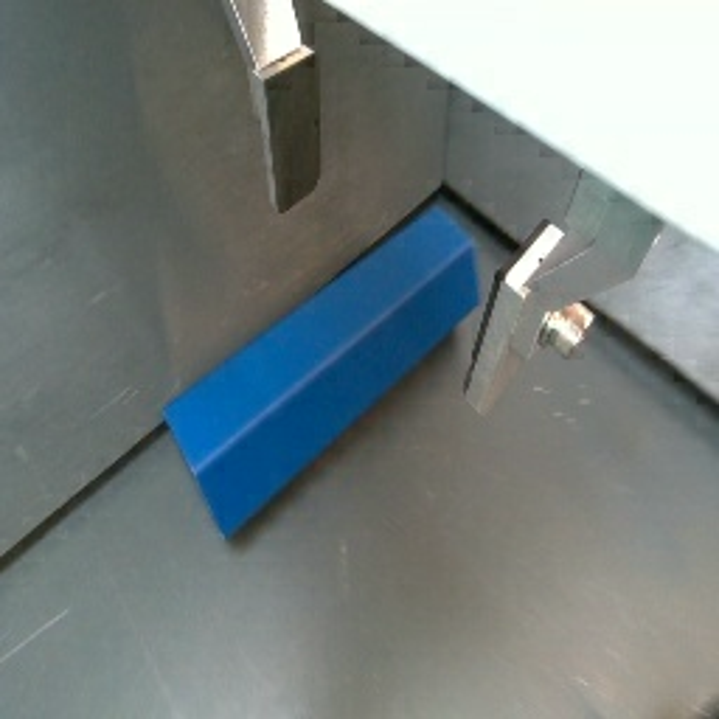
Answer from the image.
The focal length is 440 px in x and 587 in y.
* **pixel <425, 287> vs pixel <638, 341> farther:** pixel <638, 341>
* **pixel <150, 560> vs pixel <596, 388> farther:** pixel <596, 388>
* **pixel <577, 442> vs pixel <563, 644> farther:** pixel <577, 442>
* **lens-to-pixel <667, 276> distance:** 9 in
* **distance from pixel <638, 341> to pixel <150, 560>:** 10 in
